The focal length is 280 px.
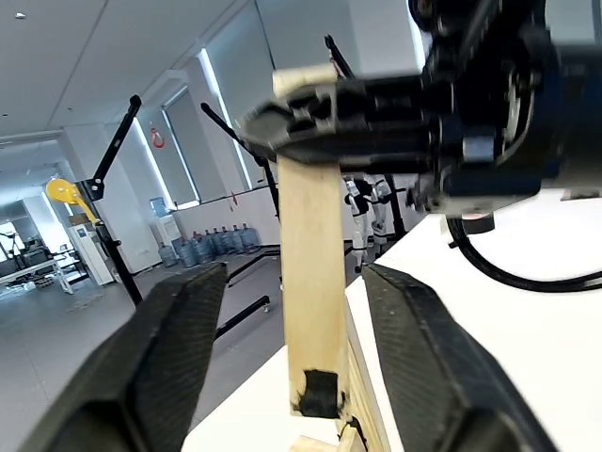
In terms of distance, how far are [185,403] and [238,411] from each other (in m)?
0.460

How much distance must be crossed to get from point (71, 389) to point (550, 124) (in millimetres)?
159

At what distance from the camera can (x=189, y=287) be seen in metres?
0.076

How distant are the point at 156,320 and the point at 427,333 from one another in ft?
0.196

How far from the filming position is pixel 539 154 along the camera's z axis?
10.4cm

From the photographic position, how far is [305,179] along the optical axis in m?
0.129

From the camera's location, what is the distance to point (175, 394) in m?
0.067

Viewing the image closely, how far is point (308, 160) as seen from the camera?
12.6 cm

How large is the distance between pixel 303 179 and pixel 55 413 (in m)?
0.109

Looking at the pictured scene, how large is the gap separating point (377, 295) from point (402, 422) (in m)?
0.033

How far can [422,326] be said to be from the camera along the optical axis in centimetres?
6.3

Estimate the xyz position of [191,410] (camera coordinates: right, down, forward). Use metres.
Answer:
(-0.028, 0.042, 0.074)

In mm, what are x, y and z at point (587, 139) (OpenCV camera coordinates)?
(104, -39, 103)

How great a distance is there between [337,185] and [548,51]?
0.087m

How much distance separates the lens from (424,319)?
0.211 feet

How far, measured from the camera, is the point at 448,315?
0.214 ft

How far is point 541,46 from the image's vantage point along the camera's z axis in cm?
9.9

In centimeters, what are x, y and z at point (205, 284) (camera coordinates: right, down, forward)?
(-2.8, 1.1, 8.5)
